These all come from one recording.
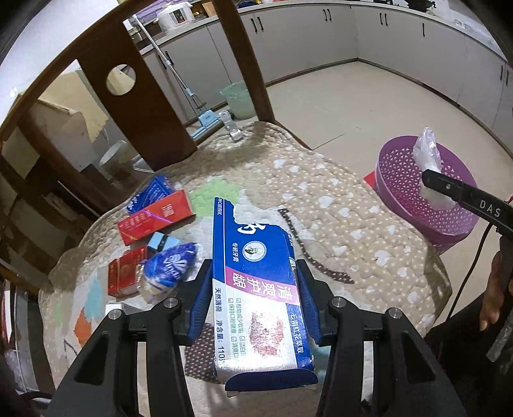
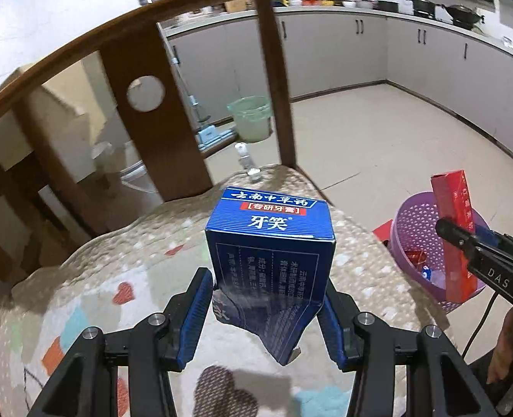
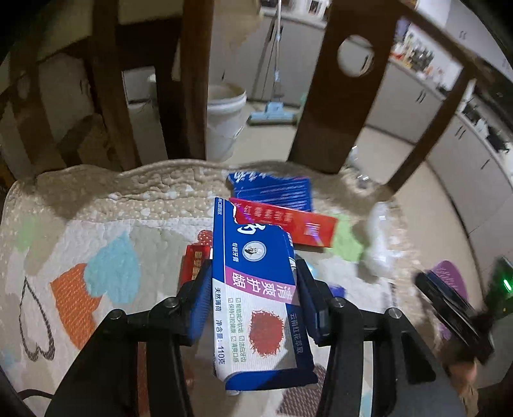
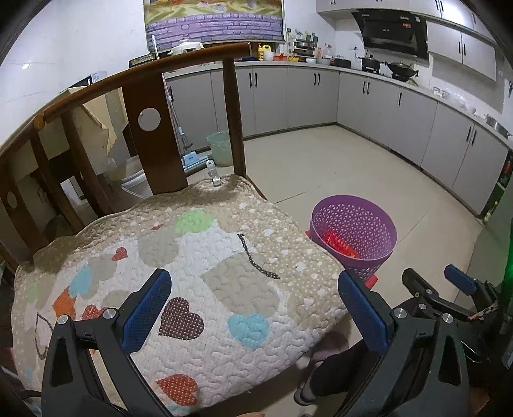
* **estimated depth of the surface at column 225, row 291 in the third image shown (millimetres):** 97
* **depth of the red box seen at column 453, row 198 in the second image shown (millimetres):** 162
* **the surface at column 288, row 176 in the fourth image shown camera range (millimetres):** 1329
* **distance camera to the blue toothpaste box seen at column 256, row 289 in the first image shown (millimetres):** 100
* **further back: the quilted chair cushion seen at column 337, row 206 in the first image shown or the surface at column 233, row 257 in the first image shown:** quilted chair cushion seen at column 337, row 206 in the first image shown
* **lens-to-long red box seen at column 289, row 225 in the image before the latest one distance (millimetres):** 226
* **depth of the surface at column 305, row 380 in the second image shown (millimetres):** 193
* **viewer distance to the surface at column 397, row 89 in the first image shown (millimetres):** 1048
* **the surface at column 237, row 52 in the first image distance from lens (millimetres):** 221
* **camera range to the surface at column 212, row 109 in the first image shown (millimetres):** 1404
